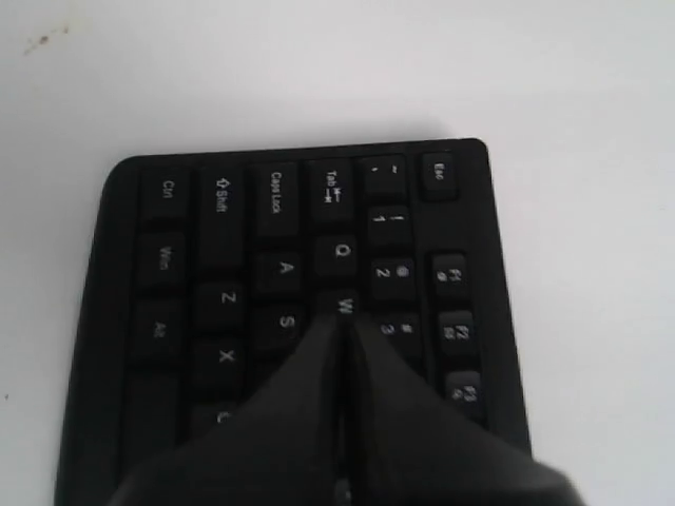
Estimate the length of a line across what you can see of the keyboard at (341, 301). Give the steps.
Physical size ≈ 14.2 cm
Edge pixels: (77, 336), (505, 281)
Size in the image = √((505 − 77)² + (336 − 281)²) = 432 px
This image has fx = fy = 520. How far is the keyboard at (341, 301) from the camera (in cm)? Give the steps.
Depth = focal length × physical size ÷ size in the image = 520 × 14.2 ÷ 432 = 17.1 cm
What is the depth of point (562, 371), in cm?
18.3
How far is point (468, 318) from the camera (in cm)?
16.6
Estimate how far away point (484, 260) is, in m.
0.175
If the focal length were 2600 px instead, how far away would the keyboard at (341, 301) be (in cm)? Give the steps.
Depth = focal length × physical size ÷ size in the image = 2600 × 14.2 ÷ 432 = 85.5 cm
